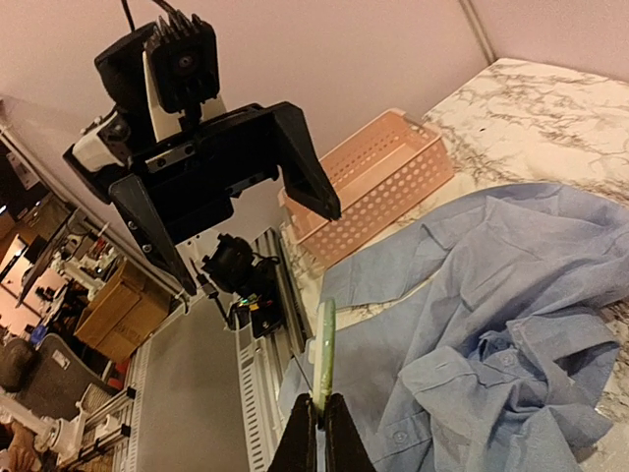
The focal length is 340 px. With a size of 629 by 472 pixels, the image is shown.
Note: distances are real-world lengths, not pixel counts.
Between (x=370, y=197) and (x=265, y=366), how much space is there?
315mm

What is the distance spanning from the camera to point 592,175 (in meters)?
0.340

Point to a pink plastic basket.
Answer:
(373, 177)

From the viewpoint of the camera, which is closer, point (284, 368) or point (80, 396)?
point (284, 368)

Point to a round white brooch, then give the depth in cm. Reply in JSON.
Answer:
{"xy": [324, 344], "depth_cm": 8.6}

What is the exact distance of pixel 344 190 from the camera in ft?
2.271

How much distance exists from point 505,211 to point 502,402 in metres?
0.273

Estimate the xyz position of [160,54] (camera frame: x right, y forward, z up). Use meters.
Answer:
(-0.074, 0.133, 0.086)

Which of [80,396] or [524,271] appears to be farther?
[80,396]

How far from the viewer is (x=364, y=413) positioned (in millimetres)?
338

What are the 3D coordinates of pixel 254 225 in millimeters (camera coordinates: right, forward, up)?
(-152, 814, 22)

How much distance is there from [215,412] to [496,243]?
505 millimetres

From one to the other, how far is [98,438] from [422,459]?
80.6 centimetres

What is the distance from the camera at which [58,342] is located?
3.974 ft

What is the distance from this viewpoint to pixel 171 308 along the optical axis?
34.31 inches

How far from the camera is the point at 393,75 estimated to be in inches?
27.56

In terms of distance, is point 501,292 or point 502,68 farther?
point 502,68

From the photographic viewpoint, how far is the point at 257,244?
80.7 cm

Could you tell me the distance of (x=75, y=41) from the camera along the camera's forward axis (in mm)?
483
